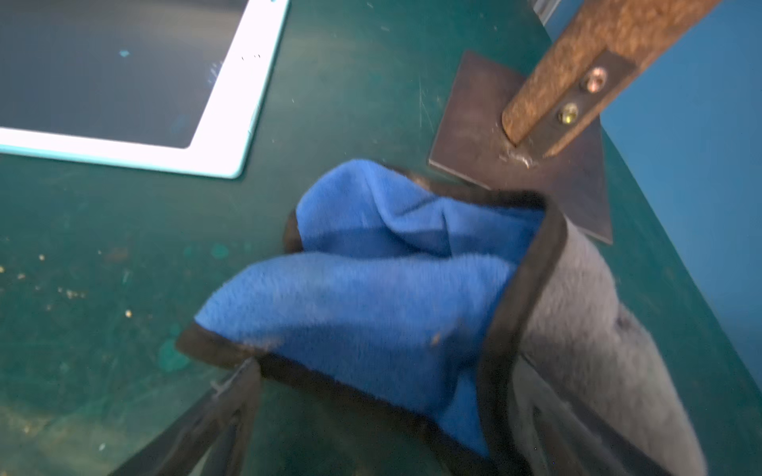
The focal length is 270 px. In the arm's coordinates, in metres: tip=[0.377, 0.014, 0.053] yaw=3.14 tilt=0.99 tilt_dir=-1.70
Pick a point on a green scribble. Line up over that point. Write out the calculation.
Green scribble: at (220, 252)
Going straight down, the gripper lands at: (366, 378)
Gap right in the picture ≈ -0.080 m
Gap up in the picture ≈ 0.054 m
Picture right, in the arm's axes = (cos(yaw), sin(yaw)) = (cos(3.14), sin(3.14)) = (-1.000, 0.002)
Picture up, in the arm's axes = (-sin(yaw), cos(yaw)) = (-0.002, -1.000)
Move = gap right * picture right + gap up * picture up = -0.080 * (-1.000, 0.002) + 0.054 * (-0.002, -1.000) = (0.080, -0.054) m
New position = tip + move = (0.377, 0.014) + (0.080, -0.054) = (0.457, -0.040) m
Distance to move = sqrt(0.080^2 + (-0.054)^2) = 0.097 m
Already lined up (within 0.02 m)? 0.097 >= 0.02, so no
